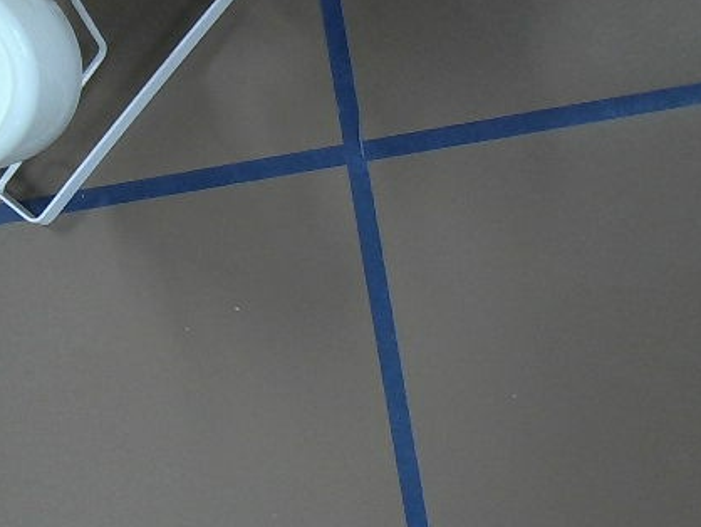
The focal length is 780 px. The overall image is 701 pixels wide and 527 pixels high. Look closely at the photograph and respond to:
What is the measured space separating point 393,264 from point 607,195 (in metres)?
0.105

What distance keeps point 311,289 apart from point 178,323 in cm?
6.6

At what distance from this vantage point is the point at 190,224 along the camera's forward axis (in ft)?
1.213

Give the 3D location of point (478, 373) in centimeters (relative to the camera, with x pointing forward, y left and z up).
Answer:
(37.3, -6.0, -5.2)

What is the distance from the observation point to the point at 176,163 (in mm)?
370

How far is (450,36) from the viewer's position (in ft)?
1.236

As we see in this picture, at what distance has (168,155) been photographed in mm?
370

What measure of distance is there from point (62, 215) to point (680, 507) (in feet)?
1.061

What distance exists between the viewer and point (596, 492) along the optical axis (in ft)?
1.225

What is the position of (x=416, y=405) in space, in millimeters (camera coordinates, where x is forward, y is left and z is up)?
(372, -31, -67)

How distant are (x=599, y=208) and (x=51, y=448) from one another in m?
0.285

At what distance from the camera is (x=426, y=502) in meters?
0.370

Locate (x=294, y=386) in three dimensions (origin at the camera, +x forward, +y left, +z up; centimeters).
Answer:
(37.0, 2.7, -5.9)

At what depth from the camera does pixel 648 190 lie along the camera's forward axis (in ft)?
1.241

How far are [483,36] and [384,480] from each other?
21.5cm

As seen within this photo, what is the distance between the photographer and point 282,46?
0.373 metres

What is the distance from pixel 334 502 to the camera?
14.52 inches

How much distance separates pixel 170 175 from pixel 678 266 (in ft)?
0.797
